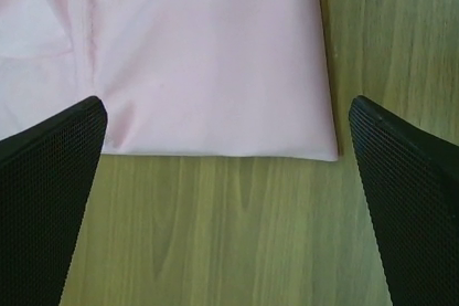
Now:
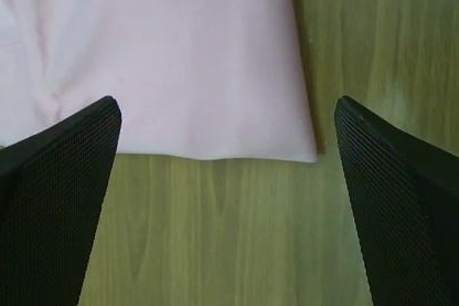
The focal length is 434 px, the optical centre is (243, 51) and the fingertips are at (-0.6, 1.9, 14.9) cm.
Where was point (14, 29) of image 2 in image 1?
[62, 40]
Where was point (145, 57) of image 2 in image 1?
[186, 66]
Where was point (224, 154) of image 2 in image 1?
[251, 151]
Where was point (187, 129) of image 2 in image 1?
[220, 129]
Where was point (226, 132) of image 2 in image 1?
[254, 132]
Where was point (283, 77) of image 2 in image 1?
[310, 85]
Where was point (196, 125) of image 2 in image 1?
[229, 125]
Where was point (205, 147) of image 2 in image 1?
[234, 146]
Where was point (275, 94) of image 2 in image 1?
[302, 99]
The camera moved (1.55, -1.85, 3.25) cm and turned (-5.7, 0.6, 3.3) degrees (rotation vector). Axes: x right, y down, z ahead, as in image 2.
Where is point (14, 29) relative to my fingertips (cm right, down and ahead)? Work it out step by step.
Same point in image 1: (62, 40)
Lens distortion: small
Corrected for the turn = (62, 40) rotated by (5.7, -0.6, -3.3) degrees = (54, 7)
Parallax in x = 54 - 14 = 40 px
Pixels from centre = 54 - 243 = -189 px
Depth = (focal length × move right - pixels from centre × move ahead) / parallax = (434 × 1.55 - (-189) × 3.25) / 40 = (672.7 - (-614.25)) / 40 = 1286.95 / 40 = 32.2 cm
Right of the camera ≈ -17.2 cm
Down from the camera ≈ -1.7 cm
From the fingertips = (right, down, depth) - fingertips = (-17.2, -1.7, 32.2) - (-0.6, 1.9, 14.9) = (-16.6, -3.6, 17.3) cm
Would the fingertips close on that exact spot? no
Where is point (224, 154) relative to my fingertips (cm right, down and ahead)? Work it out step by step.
Same point in image 1: (251, 151)
Lens distortion: small
Corrected for the turn = (251, 151) rotated by (5.7, -0.6, -3.3) degrees = (251, 106)
Parallax in y = 106 - 154 = -48 px
Pixels from centre = 106 - 51 = 55 px
Depth = (focal length × move down - pixels from centre × move ahead) / parallax = (434 × (-1.85) - 55 × 3.25) / (-48) = (-802.9 - 178.75) / (-48) = -981.65 / (-48) = 20.5 cm
Right of the camera = (x - centre x) × depth / focal length = (224 - 243) × 20.5 / 434 = -0.9 cm
Down from the camera = (y - centre y) × depth / focal length = (154 - 51) × 20.5 / 434 = 4.9 cm
From the fingertips = (right, down, depth) - fingertips = (-0.9, 4.9, 20.5) - (-0.6, 1.9, 14.9) = (-0.3, 3.0, 5.6) cm
Would the fingertips close on that exact spot? no
